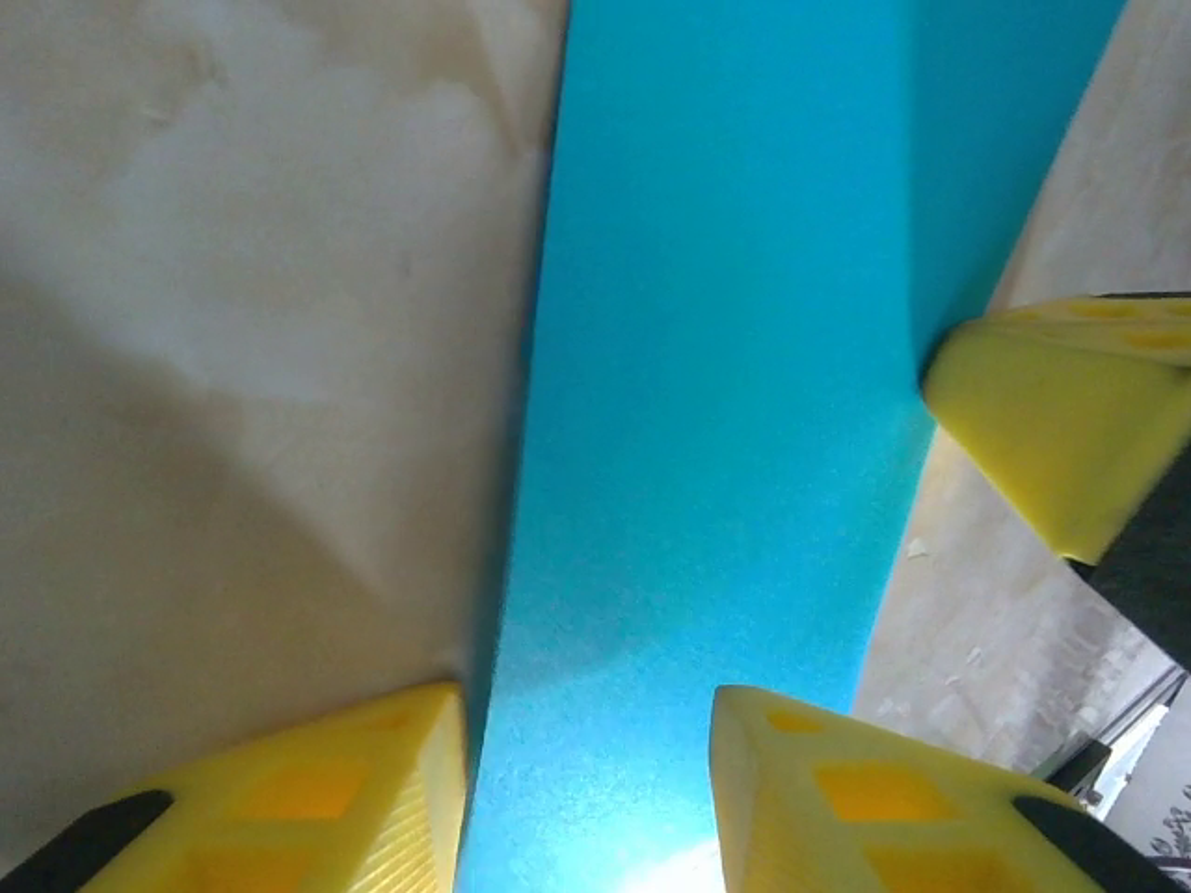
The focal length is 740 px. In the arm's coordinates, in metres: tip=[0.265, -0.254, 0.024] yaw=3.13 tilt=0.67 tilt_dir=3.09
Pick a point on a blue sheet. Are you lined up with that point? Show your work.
Blue sheet: pixel (708, 464)
Where the gripper would land, going straight down: (544, 675)
Gap right in the picture ≈ 0.028 m
Gap up in the picture ≈ 0.024 m
Picture right, in the arm's axes = (cos(yaw), sin(yaw)) = (cos(3.13), sin(3.13)) = (-1.000, 0.012)
Picture up, in the arm's axes = (-sin(yaw), cos(yaw)) = (-0.012, -1.000)
Move = gap right × picture right + gap up × picture up = 0.028 × (-1.000, 0.012) + 0.024 × (-0.012, -1.000) = (-0.028, -0.024) m
Target = tip + move = (0.265, -0.254) + (-0.028, -0.024) = (0.237, -0.278) m
Distance to move = √((-0.028)² + (-0.024)²) = 0.037 m
Lined up (within 0.02 m)? 0.037 ≥ 0.02, so no
